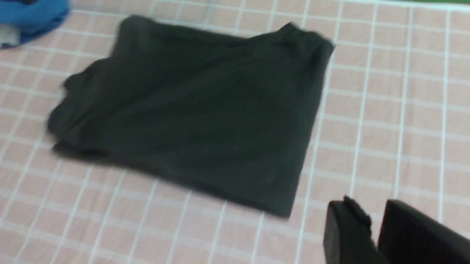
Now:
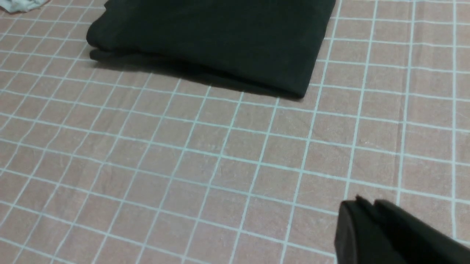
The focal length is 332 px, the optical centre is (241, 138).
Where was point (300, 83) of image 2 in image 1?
[286, 203]
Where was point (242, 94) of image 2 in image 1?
[225, 203]
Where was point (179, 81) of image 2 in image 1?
[155, 183]
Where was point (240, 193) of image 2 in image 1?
out of view
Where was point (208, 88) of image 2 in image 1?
[188, 194]
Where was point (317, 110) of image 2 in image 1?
[303, 231]
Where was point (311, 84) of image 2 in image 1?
[297, 198]
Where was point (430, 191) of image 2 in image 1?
out of view
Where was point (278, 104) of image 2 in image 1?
[263, 220]
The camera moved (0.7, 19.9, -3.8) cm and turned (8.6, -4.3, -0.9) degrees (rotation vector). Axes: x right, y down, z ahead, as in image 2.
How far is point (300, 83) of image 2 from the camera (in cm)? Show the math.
Match in image 1: (286, 203)
Lens distortion: small
With the camera's turn undone = (286, 203) rotated by (-8.6, 4.3, 0.9) degrees = (313, 259)
Shift in y = 259 - 83 = 176 px
Pixels from centre = 259 - 138 = 121 px
Depth = (focal length × move down - pixels from centre × move ahead) / shift = (332 × 19.9 - 121 × (-3.8)) / 176 = (6606.8 - (-459.8)) / 176 = 7066.6 / 176 = 40.2 cm
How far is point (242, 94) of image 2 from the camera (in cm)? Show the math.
Match in image 1: (225, 203)
Lens distortion: small
With the camera's turn undone = (225, 203) rotated by (-8.6, 4.3, 0.9) degrees = (248, 257)
Shift in y = 257 - 94 = 163 px
Pixels from centre = 257 - 138 = 119 px
Depth = (focal length × move down - pixels from centre × move ahead) / shift = (332 × 19.9 - 119 × (-3.8)) / 163 = (6606.8 - (-452.2)) / 163 = 7059 / 163 = 43.3 cm
